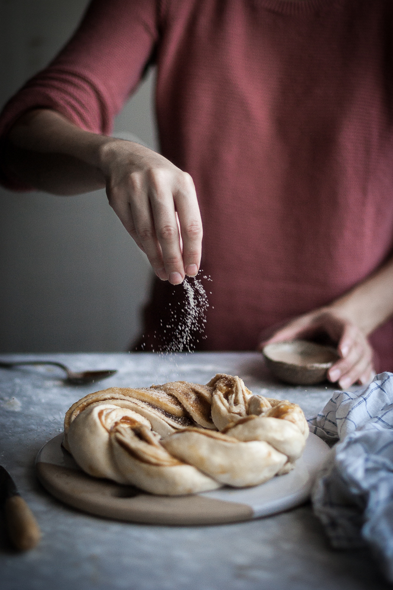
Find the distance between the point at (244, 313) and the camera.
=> 135.1 cm
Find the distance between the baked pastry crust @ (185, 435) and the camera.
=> 70.9 cm
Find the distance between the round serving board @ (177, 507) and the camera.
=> 68.5 cm
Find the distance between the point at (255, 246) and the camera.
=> 133.3 cm
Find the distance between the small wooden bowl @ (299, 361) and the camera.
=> 109.9 cm
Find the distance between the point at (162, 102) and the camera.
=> 134.7 cm
